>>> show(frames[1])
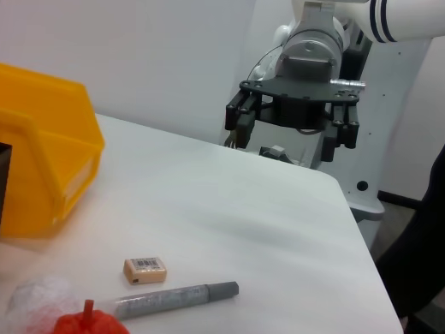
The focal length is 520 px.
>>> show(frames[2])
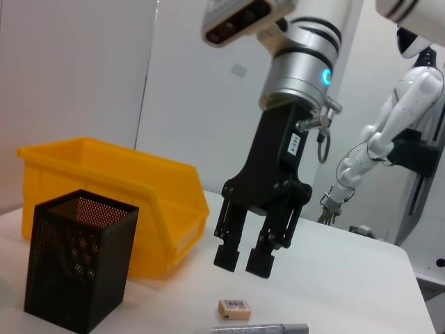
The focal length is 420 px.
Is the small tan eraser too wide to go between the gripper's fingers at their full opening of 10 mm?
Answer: yes
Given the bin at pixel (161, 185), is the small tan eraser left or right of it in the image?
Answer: right
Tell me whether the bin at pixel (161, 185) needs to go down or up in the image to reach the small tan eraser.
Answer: down
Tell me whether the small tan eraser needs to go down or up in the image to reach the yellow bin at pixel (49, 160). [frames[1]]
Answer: up
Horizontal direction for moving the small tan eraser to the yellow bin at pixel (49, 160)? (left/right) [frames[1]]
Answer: left
